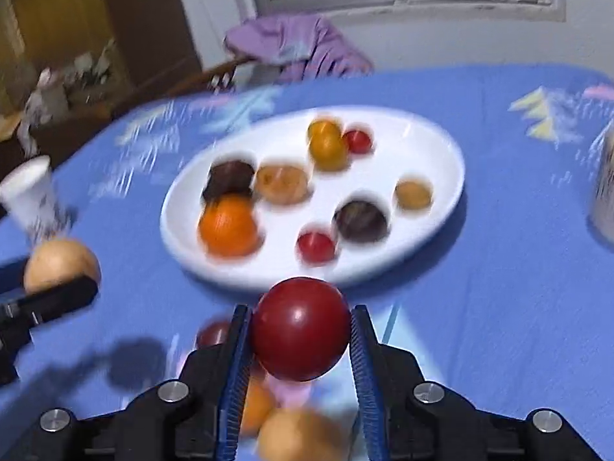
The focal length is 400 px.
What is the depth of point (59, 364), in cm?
25.5
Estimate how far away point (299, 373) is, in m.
0.111
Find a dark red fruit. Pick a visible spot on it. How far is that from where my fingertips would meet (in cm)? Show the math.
Where the fingertips would meet: at (306, 326), depth ≈ 12.9 cm
Dark red fruit: at (301, 336), depth ≈ 10.9 cm
Ahead = object depth - fingertip depth = 10.9 - 12.9 = -2.0 cm
Right of the fingertips ≈ -0.1 cm
Down from the fingertips ≈ -0.3 cm
Total distance = sqrt(ahead^2 + right^2 + down^2) = sqrt((-2.0)^2 + (-0.1)^2 + (-0.3)^2) = 2.0 cm
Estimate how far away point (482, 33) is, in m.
1.158
